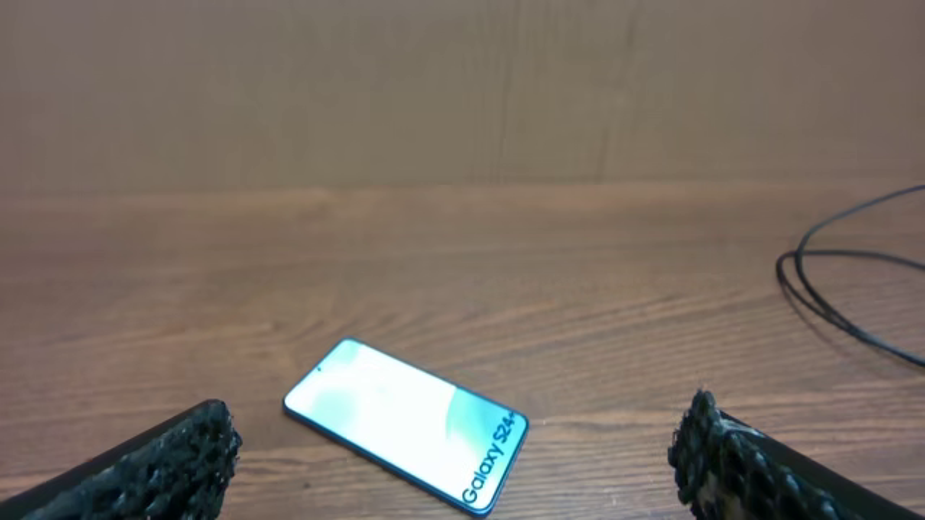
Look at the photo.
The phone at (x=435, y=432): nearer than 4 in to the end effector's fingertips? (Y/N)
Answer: N
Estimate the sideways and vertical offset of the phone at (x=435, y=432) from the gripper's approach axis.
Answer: 0.7 in left, 6.4 in down
